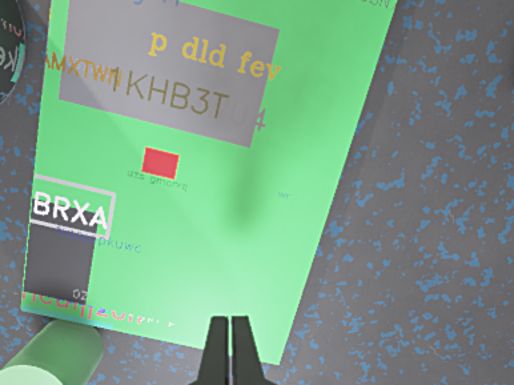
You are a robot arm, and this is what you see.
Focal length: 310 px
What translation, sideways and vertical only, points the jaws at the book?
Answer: 1.3 cm to the left and 8.9 cm up
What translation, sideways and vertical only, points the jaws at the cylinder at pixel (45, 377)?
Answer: 7.6 cm to the left and 2.7 cm down
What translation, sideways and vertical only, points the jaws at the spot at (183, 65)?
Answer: 1.9 cm to the left and 9.9 cm up
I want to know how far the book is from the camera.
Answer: around 12.7 cm
